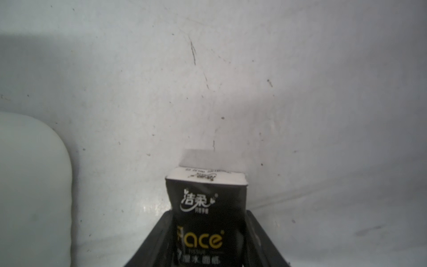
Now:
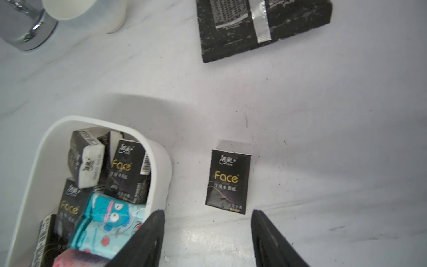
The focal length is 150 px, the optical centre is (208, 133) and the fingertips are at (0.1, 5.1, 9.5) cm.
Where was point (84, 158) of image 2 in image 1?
out of view
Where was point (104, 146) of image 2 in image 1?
out of view
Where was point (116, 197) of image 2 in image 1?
out of view
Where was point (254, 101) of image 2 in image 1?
[203, 6]
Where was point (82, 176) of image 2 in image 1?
out of view
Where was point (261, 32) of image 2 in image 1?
out of view
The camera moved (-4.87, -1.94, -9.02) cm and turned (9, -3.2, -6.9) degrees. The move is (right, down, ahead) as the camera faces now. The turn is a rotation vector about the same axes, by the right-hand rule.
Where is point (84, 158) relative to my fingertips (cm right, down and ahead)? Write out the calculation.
Same point in image 1: out of view, so can't triangulate
Estimated depth: about 16.3 cm
Right of the camera = (x - centre x) * depth / focal length = (84 - 208) * 16.3 / 150 = -13.5 cm
Down from the camera = (y - centre y) * depth / focal length = (158 - 133) * 16.3 / 150 = 2.7 cm
Offset = (right, down, depth) - fingertips = (-13.5, 2.7, 16.3) - (0.1, 5.1, 9.5) = (-13.6, -2.4, 6.8) cm
Between the fingers? no
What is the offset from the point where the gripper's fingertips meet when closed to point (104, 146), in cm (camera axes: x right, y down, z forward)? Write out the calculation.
Same point in image 1: out of view, so can't triangulate
Estimated depth: about 17.4 cm
Right of the camera = (x - centre x) * depth / focal length = (104 - 208) * 17.4 / 150 = -12.1 cm
Down from the camera = (y - centre y) * depth / focal length = (146 - 133) * 17.4 / 150 = 1.5 cm
Offset = (right, down, depth) - fingertips = (-12.1, 1.5, 17.4) - (0.1, 5.1, 9.5) = (-12.2, -3.6, 7.9) cm
Between the fingers? no
